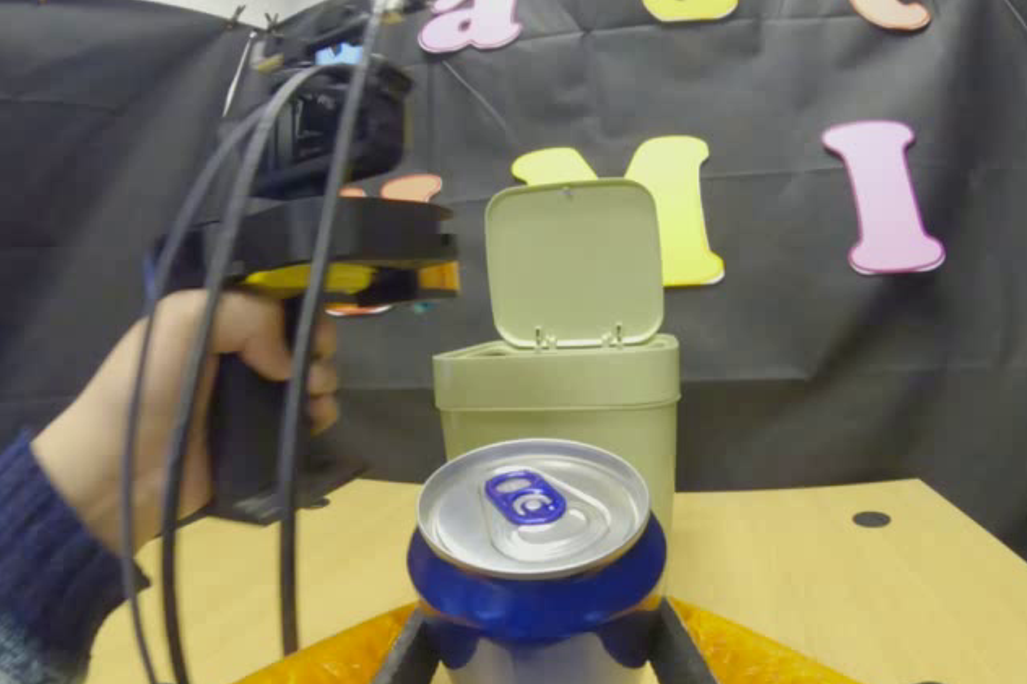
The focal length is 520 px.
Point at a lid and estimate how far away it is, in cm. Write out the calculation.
Position in the image: (577, 293)
Opposite edges: (487, 270), (660, 258)
Span in pixels = sqrt((660 - 487)^2 + (270 - 258)^2) = 173 px
Actual span ≈ 19.2 cm
Distance from the camera = focal length * actual span / span in pixels = 520 * 19.2 / 173 = 57.7 cm
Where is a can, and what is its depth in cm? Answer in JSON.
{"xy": [540, 545], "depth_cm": 10.7}
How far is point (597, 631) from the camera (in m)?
0.101
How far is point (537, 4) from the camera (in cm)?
80.8
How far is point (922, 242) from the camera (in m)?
0.642
